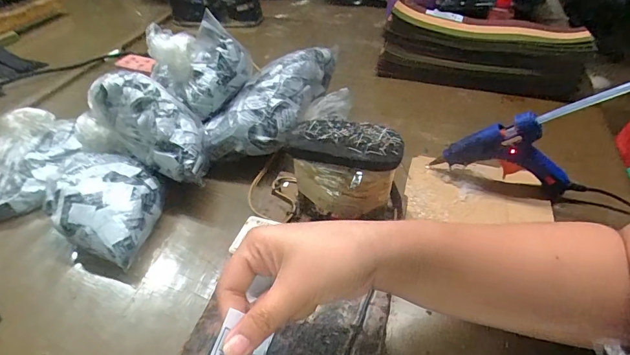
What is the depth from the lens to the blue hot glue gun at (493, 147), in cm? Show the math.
Opposite edges: (441, 154), (571, 183)
True size parallel to the image plane: about 14.8 cm
Size in pixels = sqrt((571 - 441)^2 + (183 - 154)^2) = 133 px
Focal length: about 380 px
Depth = focal length * true size / size in pixels = 380 * 14.8 / 133 = 42.3 cm
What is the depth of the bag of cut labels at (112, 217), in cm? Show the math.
Opposite edges: (50, 178), (149, 236)
True size parallel to the image plane: about 12.6 cm
Size in pixels = sqrt((149 - 50)^2 + (236 - 178)^2) = 115 px
Depth = focal length * true size / size in pixels = 380 * 12.6 / 115 = 41.6 cm
